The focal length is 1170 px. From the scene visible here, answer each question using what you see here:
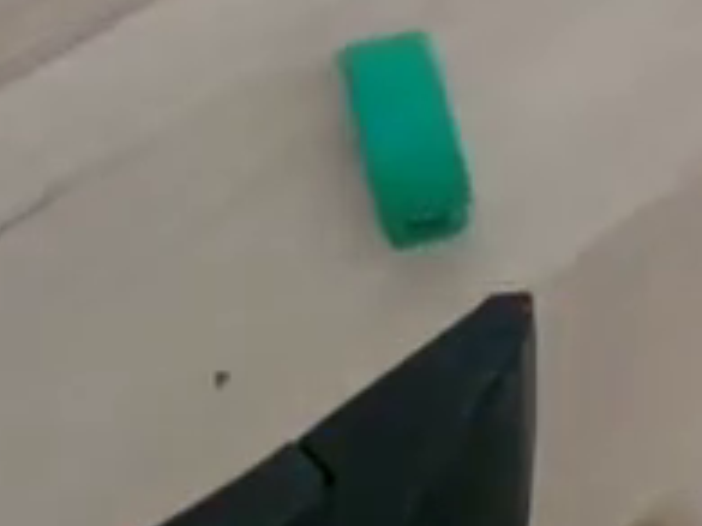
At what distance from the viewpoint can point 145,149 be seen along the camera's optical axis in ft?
0.785

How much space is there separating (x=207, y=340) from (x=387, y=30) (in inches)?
2.77

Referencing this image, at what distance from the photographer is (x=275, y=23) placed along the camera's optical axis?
244mm

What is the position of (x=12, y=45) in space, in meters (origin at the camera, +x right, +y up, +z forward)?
(-0.064, 0.044, 0.248)

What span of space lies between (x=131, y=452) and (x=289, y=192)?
0.177 ft

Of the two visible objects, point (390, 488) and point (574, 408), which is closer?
point (390, 488)

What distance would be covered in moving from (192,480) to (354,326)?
0.125 feet

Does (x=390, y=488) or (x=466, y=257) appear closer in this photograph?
(x=390, y=488)

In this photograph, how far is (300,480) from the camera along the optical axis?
0.074m

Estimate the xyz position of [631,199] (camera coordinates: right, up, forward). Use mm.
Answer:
(55, 12, 226)

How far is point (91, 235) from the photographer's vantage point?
0.235 meters

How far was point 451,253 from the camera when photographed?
0.227m

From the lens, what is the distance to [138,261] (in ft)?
0.764

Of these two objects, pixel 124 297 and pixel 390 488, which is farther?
pixel 124 297

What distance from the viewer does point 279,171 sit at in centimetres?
23.5

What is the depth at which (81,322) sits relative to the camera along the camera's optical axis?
0.757 ft

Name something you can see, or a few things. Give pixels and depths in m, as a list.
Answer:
- green stapler (405, 135): 0.214 m

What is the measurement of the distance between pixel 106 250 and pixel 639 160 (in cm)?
10.2
